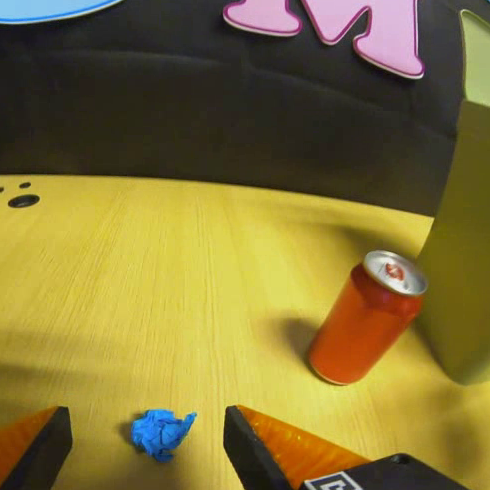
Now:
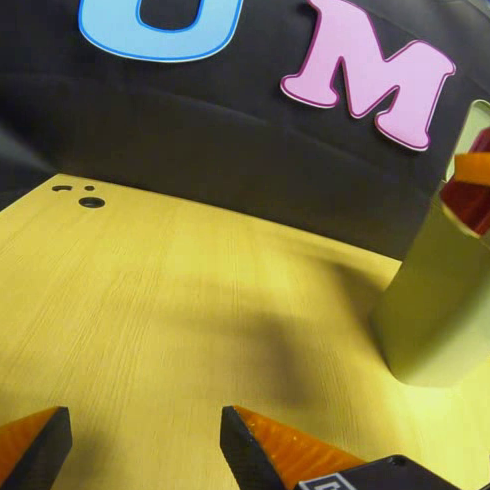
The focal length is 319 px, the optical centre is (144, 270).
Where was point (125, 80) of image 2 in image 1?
[33, 49]
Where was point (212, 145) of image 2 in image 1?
[156, 104]
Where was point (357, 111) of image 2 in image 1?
[328, 36]
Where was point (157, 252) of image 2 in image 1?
[100, 251]
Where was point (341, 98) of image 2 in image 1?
[304, 22]
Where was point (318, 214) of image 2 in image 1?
[311, 170]
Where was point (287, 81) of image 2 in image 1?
[230, 10]
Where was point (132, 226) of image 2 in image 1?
[71, 218]
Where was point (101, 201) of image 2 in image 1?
[35, 198]
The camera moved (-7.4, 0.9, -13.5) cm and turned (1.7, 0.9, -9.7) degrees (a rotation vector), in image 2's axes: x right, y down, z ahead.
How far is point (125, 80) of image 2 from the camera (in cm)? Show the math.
Match in image 1: (33, 49)
Lens distortion: too large to triangulate
Depth by eye ≈ 49.4 cm
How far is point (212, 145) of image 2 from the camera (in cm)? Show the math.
Match in image 1: (156, 104)
Lens distortion: too large to triangulate
Depth by eye ≈ 57.1 cm
